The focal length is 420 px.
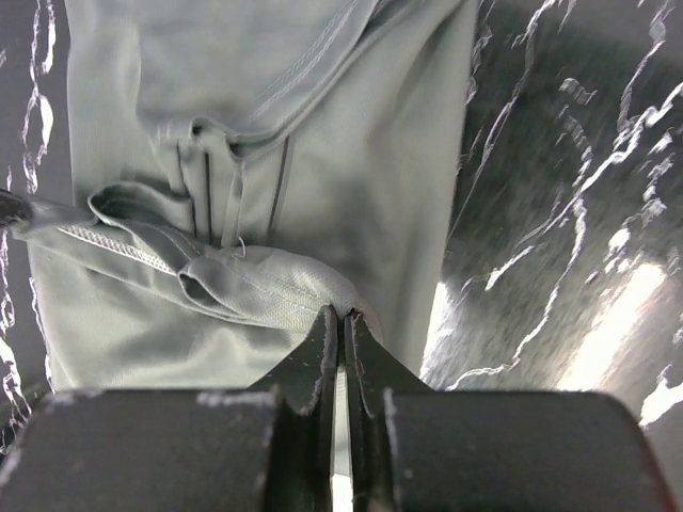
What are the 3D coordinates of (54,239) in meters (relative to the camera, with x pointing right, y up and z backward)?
(-0.158, 0.011, -0.225)

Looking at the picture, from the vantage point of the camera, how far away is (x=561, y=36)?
169mm

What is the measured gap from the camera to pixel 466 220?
20.0 cm

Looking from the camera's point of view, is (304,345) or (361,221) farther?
(361,221)

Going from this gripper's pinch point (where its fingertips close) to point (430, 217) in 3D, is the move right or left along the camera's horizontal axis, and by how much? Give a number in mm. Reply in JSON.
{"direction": "right", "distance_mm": 42}

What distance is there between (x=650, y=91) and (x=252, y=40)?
17.4 cm

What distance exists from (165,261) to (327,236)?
80 millimetres

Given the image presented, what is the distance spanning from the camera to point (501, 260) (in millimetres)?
202

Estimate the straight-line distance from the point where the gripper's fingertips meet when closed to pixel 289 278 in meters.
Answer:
0.031

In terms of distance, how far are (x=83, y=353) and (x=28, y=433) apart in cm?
25.3

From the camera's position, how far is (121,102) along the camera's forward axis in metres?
0.223

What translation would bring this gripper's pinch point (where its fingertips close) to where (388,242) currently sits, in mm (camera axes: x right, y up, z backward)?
(22, 28, -49)

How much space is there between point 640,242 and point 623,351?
0.177ft

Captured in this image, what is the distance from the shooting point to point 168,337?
23.0 centimetres

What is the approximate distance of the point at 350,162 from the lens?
189 millimetres

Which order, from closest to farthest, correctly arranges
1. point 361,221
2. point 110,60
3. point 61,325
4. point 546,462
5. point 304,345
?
point 546,462 → point 304,345 → point 361,221 → point 110,60 → point 61,325

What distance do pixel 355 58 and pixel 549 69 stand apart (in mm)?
81

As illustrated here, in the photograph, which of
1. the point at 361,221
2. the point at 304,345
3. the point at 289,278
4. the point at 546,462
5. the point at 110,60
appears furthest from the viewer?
the point at 110,60

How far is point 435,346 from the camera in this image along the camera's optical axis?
0.224m

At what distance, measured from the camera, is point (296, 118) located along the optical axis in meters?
0.192

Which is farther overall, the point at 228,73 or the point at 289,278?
the point at 228,73

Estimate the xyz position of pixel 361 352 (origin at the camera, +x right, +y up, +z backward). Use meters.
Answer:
(0.004, -0.022, -0.099)

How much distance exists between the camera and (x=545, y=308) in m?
0.202

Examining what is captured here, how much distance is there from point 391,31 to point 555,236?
0.383 feet

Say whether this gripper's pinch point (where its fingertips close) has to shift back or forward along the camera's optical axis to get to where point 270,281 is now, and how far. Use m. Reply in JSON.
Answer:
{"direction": "forward", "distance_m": 0.025}

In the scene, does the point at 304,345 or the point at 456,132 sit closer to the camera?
the point at 304,345

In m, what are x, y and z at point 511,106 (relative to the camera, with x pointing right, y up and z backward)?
(0.072, 0.068, -0.181)
